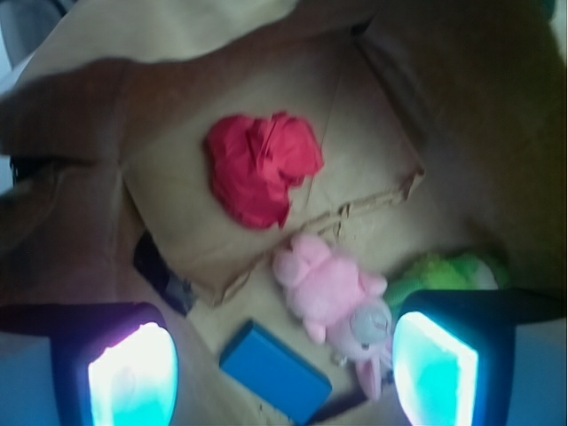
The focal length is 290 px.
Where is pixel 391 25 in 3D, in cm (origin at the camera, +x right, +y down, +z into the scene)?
(5.9, -9.3, 13.5)

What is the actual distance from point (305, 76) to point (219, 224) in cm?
9.8

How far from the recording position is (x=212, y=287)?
14.6 centimetres

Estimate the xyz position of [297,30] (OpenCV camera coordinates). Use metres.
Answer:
(0.014, -0.090, 0.138)

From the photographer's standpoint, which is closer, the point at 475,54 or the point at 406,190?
the point at 475,54

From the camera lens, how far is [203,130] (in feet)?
0.533

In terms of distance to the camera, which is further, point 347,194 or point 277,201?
point 347,194

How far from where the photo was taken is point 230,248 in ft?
0.526

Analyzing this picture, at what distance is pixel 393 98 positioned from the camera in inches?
6.56

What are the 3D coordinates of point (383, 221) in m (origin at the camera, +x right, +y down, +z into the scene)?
(0.069, 0.003, 0.176)

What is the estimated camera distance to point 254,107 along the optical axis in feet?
0.539

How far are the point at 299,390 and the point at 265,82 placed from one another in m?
0.178

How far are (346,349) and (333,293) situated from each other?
3.0cm

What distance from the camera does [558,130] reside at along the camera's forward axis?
10.7cm

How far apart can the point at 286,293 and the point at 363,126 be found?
10.4 centimetres

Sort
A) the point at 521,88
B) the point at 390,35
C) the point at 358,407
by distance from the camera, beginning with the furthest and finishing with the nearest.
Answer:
1. the point at 358,407
2. the point at 390,35
3. the point at 521,88

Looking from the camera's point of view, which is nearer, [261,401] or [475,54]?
[475,54]

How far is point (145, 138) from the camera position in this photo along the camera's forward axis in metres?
0.157

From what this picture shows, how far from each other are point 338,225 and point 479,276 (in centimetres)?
8.0

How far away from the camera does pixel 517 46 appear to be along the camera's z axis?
102mm

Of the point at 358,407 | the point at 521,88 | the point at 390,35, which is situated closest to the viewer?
the point at 521,88

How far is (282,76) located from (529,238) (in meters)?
0.165

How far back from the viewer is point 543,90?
10.3 cm
